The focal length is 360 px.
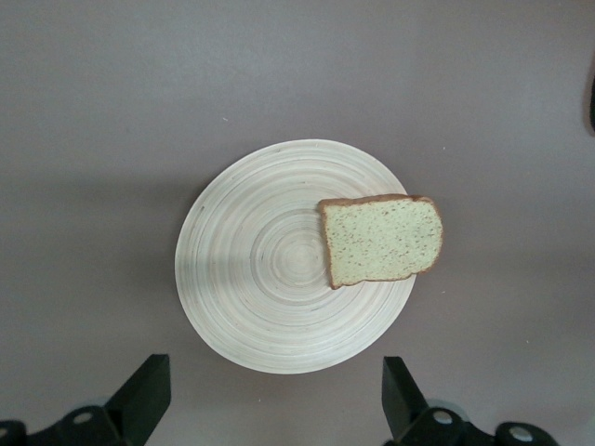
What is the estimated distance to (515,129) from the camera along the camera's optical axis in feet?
1.592

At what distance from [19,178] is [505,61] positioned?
22.81 inches

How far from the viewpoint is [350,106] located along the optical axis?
1.406ft

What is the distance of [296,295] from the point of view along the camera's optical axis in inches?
18.62

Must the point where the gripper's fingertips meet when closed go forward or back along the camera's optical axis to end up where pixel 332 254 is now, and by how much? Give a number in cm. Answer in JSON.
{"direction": "forward", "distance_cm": 28.3}

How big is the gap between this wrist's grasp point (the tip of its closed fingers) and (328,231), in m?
0.283

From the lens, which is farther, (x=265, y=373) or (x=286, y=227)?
(x=265, y=373)

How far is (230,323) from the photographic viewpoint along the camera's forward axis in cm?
44.8

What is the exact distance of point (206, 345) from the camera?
476 mm

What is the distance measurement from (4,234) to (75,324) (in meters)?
0.126

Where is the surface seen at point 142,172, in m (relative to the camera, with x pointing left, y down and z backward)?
(0.173, -0.060, -0.394)

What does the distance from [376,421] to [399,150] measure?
1.414 ft

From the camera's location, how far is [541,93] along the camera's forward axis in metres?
0.479

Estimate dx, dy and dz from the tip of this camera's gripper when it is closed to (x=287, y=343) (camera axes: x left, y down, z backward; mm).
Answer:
(6, 92, -312)

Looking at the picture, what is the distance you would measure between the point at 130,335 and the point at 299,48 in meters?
0.396

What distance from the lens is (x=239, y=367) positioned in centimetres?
49.7

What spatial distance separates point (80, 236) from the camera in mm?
397

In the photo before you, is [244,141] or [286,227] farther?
[286,227]

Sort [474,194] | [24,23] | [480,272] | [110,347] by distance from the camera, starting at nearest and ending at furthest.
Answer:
[24,23]
[110,347]
[474,194]
[480,272]

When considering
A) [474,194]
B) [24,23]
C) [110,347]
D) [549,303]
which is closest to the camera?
[24,23]

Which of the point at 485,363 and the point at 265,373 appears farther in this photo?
the point at 485,363

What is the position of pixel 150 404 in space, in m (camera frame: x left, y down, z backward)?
(0.055, 0.065, -0.131)

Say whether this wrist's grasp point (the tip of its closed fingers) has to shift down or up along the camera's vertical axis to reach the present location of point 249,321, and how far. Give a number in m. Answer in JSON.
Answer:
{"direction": "down", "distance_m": 0.057}

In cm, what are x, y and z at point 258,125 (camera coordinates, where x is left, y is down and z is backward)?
(4.7, -11.6, -41.1)

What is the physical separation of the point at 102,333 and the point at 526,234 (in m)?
0.602

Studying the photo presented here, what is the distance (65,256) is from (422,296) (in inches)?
18.43

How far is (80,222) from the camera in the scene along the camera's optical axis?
0.393 metres
